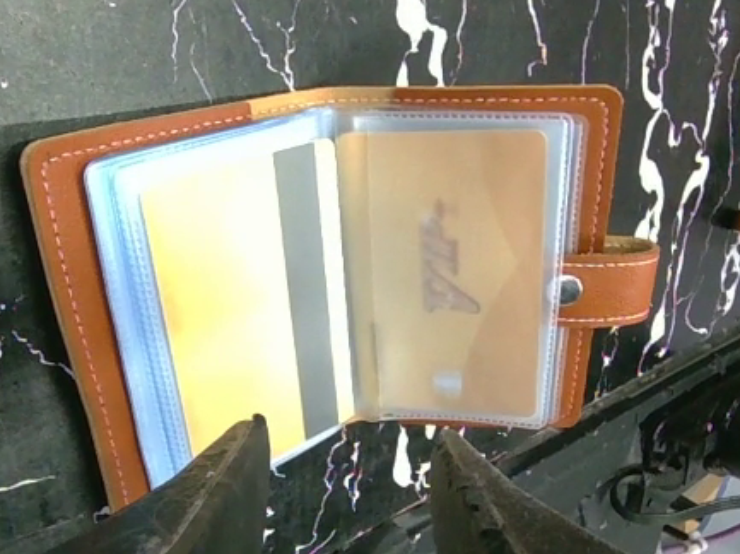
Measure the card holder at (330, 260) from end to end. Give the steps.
Physical span ≈ 13.8 cm
Opposite edges: (61, 325), (604, 226)
Span in pixels = √((604 − 61)² + (325 − 226)²) = 552 px
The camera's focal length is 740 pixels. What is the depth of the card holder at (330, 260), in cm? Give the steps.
Distance = focal length × physical span / span in pixels = 740 × 13.8 / 552 = 18.5 cm
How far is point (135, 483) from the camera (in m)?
0.185
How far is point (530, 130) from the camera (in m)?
0.182
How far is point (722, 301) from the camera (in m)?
0.418
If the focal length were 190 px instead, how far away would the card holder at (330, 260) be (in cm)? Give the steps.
Distance = focal length × physical span / span in pixels = 190 × 13.8 / 552 = 4.8 cm
